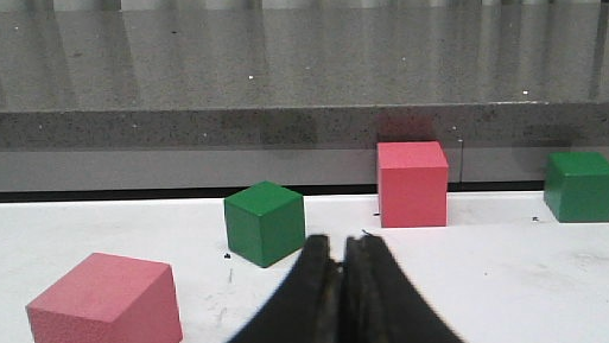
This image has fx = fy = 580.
To fit around the green cube at x=262, y=223, the fingers should spread 0.065 m.
